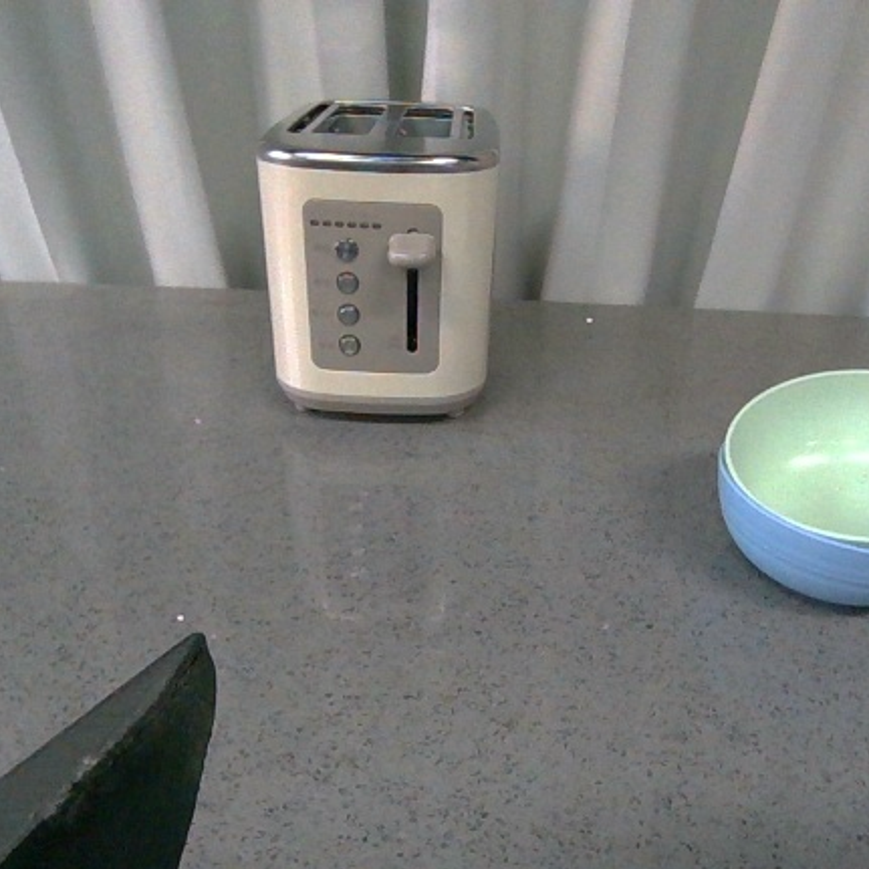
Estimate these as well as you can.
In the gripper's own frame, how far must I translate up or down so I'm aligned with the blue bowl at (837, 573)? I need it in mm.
148 millimeters down.
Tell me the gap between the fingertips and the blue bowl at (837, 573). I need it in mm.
317 millimeters.
